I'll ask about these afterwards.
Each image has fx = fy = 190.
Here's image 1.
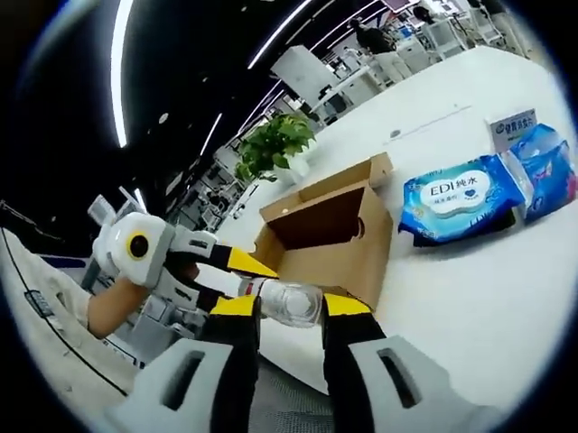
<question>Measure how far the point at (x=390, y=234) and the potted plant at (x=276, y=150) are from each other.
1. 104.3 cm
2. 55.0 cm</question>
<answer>2.</answer>
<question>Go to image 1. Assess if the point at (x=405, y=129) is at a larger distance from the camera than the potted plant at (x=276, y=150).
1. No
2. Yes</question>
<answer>1.</answer>
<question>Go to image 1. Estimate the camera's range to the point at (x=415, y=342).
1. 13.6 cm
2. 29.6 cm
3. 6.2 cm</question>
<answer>1.</answer>
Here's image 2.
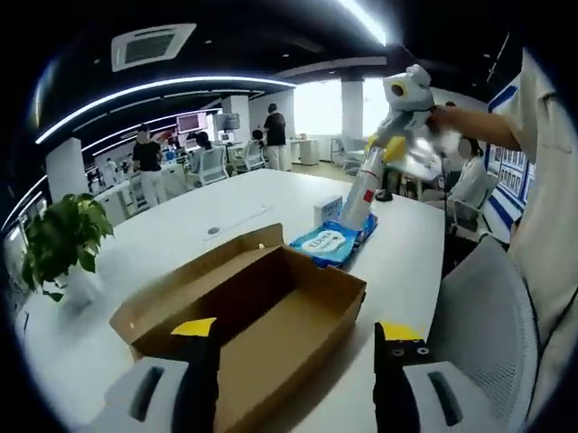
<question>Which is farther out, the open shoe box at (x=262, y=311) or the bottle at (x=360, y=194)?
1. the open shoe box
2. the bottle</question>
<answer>1.</answer>
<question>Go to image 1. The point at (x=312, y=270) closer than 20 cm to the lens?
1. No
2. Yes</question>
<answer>1.</answer>
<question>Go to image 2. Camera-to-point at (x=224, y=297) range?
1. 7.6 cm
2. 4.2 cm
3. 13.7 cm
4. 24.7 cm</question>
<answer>4.</answer>
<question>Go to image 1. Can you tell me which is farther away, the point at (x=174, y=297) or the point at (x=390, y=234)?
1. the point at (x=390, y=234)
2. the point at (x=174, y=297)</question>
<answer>1.</answer>
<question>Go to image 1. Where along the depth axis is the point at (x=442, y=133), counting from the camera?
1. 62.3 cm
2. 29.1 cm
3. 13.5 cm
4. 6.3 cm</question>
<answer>2.</answer>
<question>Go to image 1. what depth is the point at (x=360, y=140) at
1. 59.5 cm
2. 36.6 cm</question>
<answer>1.</answer>
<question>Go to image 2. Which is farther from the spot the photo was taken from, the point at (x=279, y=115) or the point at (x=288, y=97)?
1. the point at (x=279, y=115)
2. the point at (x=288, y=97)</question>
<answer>2.</answer>
